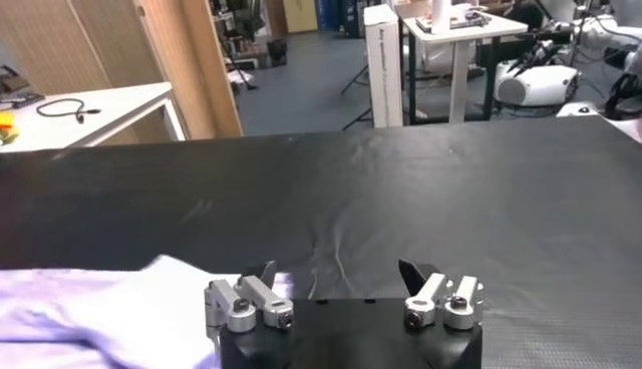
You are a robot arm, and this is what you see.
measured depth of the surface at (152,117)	2.18 meters
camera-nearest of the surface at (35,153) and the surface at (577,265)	the surface at (577,265)
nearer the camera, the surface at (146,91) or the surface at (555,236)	the surface at (555,236)
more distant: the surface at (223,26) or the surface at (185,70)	the surface at (223,26)
